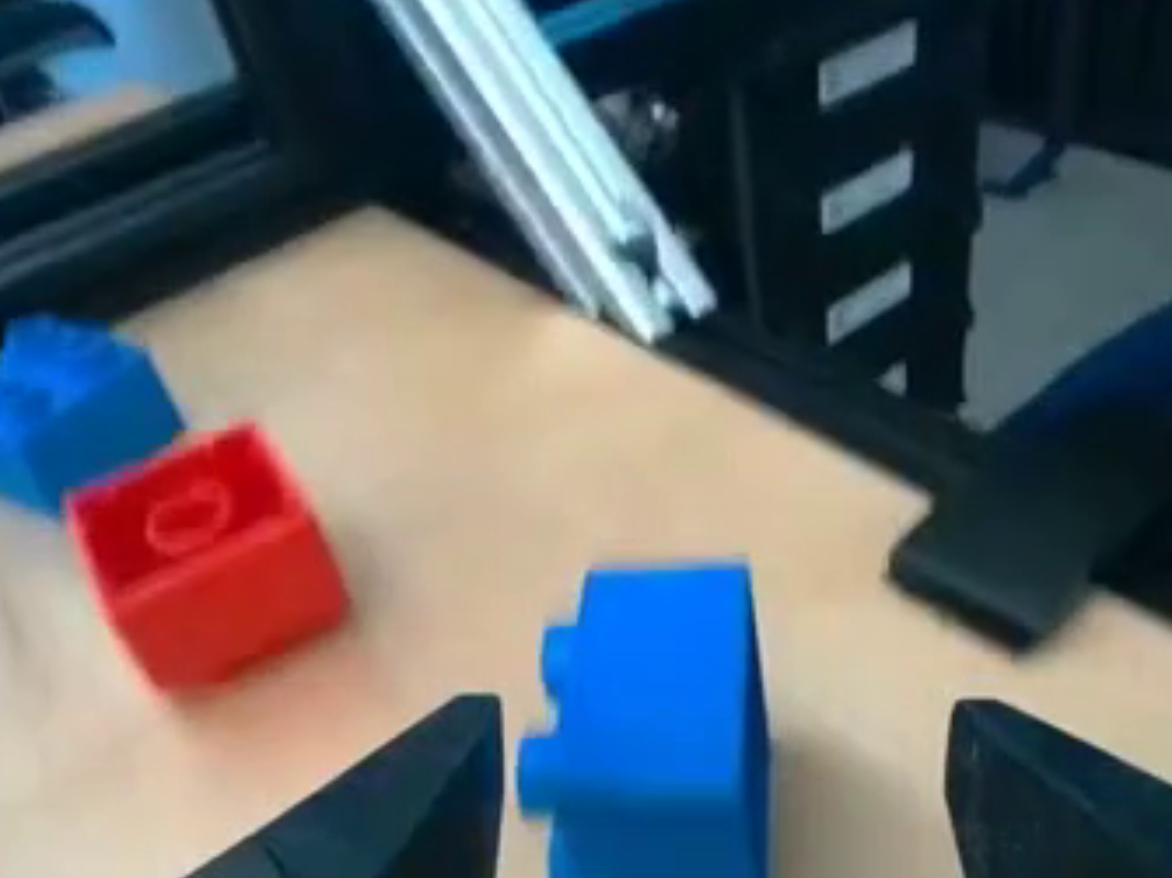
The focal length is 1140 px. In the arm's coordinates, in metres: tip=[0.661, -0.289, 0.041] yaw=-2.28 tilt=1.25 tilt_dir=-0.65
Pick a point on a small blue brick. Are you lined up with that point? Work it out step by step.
Small blue brick: pixel (655, 757)
Spot straight below the gripper: (735, 774)
Offset right in the picture ≈ -0.008 m
Offset up in the picture ≈ 0.001 m
Picture right, in the arm's axes = (cos(yaw), sin(yaw)) = (cos(-2.28), sin(-2.28)) = (-0.651, -0.759)
Picture up, in the arm's axes = (-sin(yaw), cos(yaw)) = (0.759, -0.651)
Move = offset right · picture right + offset up · picture up = -0.008 · (-0.651, -0.759) + 0.001 · (0.759, -0.651) = (0.006, 0.005) m
Goal = tip + move = (0.661, -0.289) + (0.006, 0.005) = (0.667, -0.284) m
Distance to move = √(0.006² + 0.005²) = 0.008 m
Lined up (within 0.02 m)? 0.008 < 0.02, so yes
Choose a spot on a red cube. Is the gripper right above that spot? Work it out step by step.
Red cube: pixel (208, 557)
Spot straight below the gripper: (735, 774)
Offset right in the picture ≈ -0.070 m
Offset up in the picture ≈ 0.049 m
Picture right, in the arm's axes = (cos(yaw), sin(yaw)) = (cos(-2.28), sin(-2.28)) = (-0.651, -0.759)
Picture up, in the arm's axes = (-sin(yaw), cos(yaw)) = (0.759, -0.651)
Move = offset right · picture right + offset up · picture up = -0.070 · (-0.651, -0.759) + 0.049 · (0.759, -0.651) = (0.083, 0.021) m
Goal = tip + move = (0.661, -0.289) + (0.083, 0.021) = (0.744, -0.268) m
Distance to move = √(0.083² + 0.021²) = 0.086 m
Lined up (within 0.02 m)? 0.086 ≥ 0.02, so no
